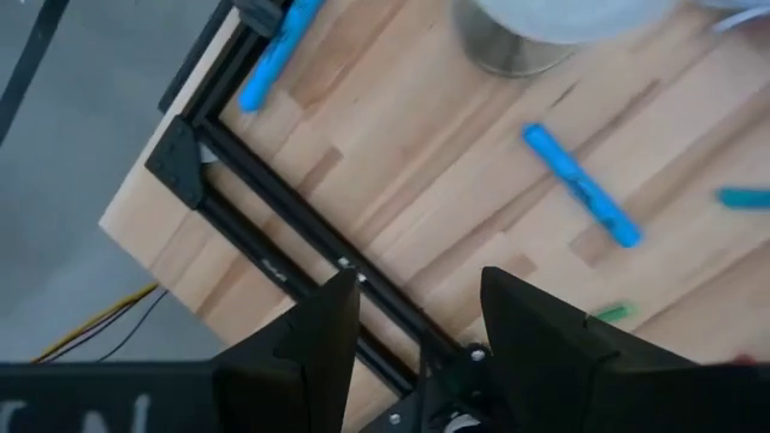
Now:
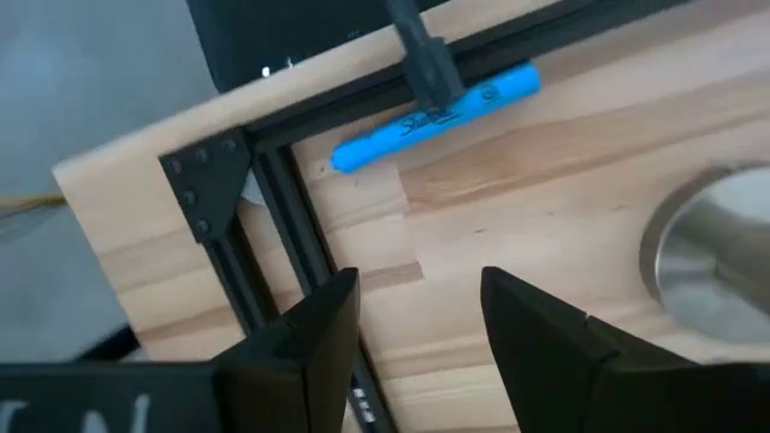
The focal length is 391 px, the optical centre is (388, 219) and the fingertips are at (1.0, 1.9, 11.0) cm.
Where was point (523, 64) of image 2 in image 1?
out of view
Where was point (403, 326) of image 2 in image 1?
[353, 198]
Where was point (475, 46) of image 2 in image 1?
out of view
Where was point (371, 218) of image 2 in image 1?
[289, 134]
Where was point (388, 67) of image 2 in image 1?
[238, 26]
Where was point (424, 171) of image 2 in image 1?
[302, 80]
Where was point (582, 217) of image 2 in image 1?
[412, 50]
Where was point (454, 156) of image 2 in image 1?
[314, 58]
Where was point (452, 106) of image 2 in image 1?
[283, 26]
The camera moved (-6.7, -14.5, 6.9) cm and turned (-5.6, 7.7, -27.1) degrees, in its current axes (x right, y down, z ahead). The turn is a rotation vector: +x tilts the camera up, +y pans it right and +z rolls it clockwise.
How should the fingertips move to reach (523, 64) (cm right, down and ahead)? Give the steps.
Match in image 1: out of view, so can't triangulate
Depth by eye ≈ 19.4 cm
Right of the camera = (x - centre x) · depth / focal length = (523 - 388) · 19.4 / 391 = 6.7 cm
Down from the camera = (y - centre y) · depth / focal length = (64 - 219) · 19.4 / 391 = -7.7 cm
From the fingertips = (right, down, depth) - fingertips = (6.7, -7.7, 19.4) - (1.0, 1.9, 11.0) = (5.7, -9.6, 8.4) cm
Between the fingers? no
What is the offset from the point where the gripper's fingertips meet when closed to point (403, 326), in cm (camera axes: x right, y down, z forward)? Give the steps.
Match in image 1: (353, 198)
Lens distortion: small
Without the rotation = (353, 198) rotated by (5.6, -7.7, 27.1) degrees = (323, 133)
Parallax in y = 133 - 326 = -193 px
Pixels from centre = 133 - 219 = -86 px
Depth = (focal length · move down - pixels from centre · move ahead) / parallax = (391 · (-14.5) - (-86) · 6.9) / (-193) = (-5669.5 - (-593.4)) / (-193) = -5076.1 / (-193) = 26.3 cm
Right of the camera = (x - centre x) · depth / focal length = (403 - 388) · 26.3 / 391 = 1.0 cm
Down from the camera = (y - centre y) · depth / focal length = (326 - 219) · 26.3 / 391 = 7.2 cm
From the fingertips = (right, down, depth) - fingertips = (1.0, 7.2, 26.3) - (1.0, 1.9, 11.0) = (0.0, 5.3, 15.3) cm
Between the fingers? no
